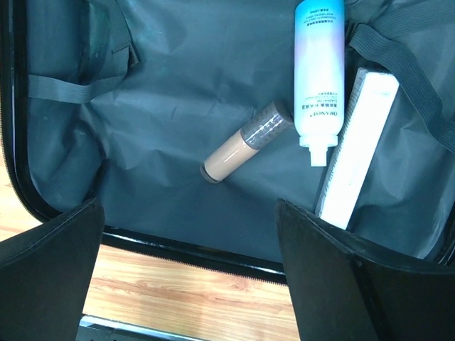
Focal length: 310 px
### If the tan tube at [246, 145] is nudged a bit to the right in the camera view, does the horizontal gap between it and the white bottle at [319, 71] shrink?
(1) yes
(2) no
1

### If the picture were mirrored top-to-bottom, would the tan tube at [246, 145] then sit nearer the bottom edge than the white bottle at [319, 71]?
(1) no
(2) yes
1

### Turning the photo upside down by spinning it 180 degrees, on which side would the white bottle at [319, 71] appear, left or right?
(1) right
(2) left
2

### Trimming the image from the bottom edge upward, which of the white bottle at [319, 71] or the tan tube at [246, 145] stays visible longer?
(1) the tan tube
(2) the white bottle
2

